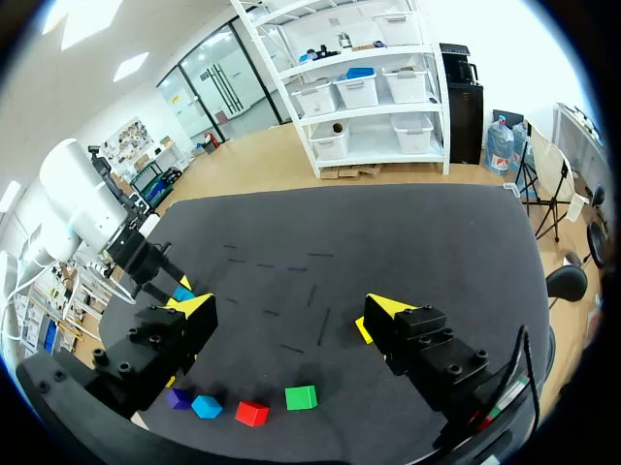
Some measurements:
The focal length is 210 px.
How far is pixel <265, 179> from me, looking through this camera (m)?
Approx. 2.229 metres
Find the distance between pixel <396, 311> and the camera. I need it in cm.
Approx. 7.9 centimetres
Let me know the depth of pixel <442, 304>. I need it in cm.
Approx. 20.5 centimetres
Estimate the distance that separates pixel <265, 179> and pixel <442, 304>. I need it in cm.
Approx. 218.5 centimetres
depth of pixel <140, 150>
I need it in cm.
Approx. 329.6 centimetres
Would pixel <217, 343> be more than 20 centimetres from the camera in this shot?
Yes
